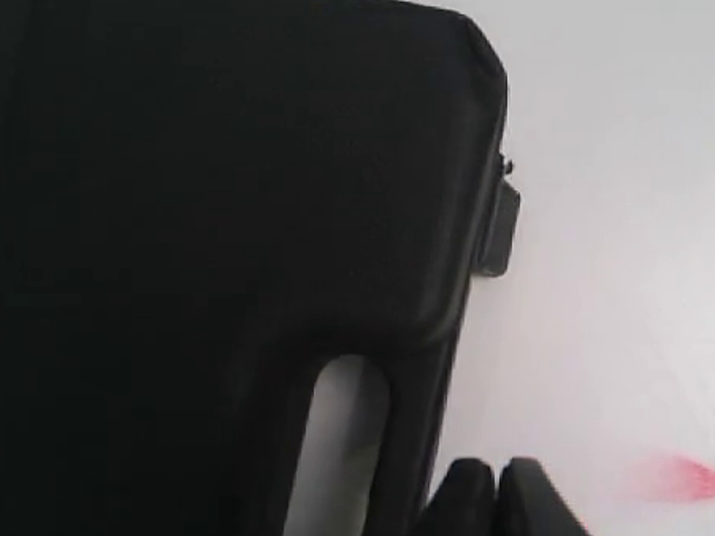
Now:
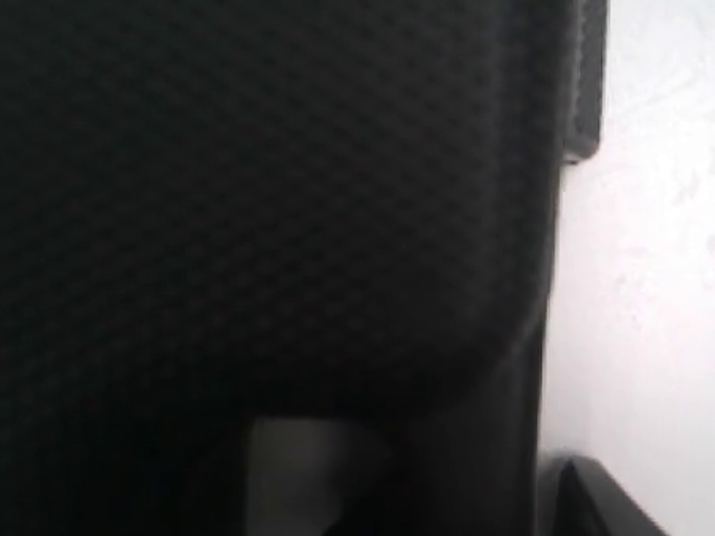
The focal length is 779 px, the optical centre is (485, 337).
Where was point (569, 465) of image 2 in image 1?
on the gripper
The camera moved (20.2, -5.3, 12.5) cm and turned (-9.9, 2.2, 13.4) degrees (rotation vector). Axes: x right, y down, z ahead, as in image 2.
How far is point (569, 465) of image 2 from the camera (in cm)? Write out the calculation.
Match in image 1: it moves with the camera, so can't triangulate
Depth by eye ≈ 11.4 cm
